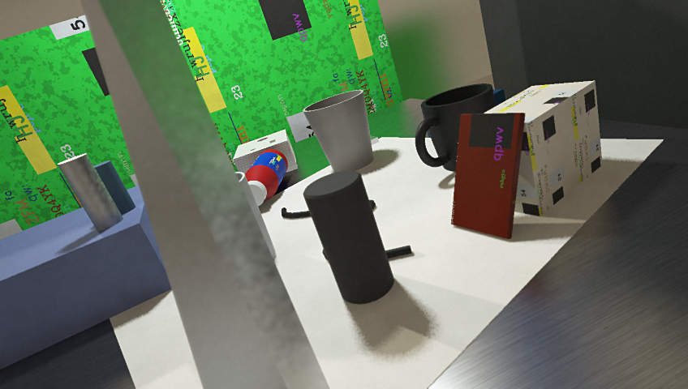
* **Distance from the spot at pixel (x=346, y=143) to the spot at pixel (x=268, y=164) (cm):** 10.8
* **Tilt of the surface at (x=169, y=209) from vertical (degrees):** 0
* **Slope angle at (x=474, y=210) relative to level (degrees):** 65
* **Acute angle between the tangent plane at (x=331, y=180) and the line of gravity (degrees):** 90
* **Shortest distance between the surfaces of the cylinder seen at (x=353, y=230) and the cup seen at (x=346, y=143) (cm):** 23.1
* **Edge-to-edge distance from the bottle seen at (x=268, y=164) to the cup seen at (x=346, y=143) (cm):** 6.3
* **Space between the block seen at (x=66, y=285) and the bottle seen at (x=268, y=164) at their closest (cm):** 9.2
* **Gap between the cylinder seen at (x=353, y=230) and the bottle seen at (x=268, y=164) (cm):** 22.1
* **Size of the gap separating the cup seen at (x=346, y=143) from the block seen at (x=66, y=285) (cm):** 20.9
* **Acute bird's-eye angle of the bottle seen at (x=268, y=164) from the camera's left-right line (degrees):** 88
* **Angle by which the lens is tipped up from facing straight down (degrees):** 69
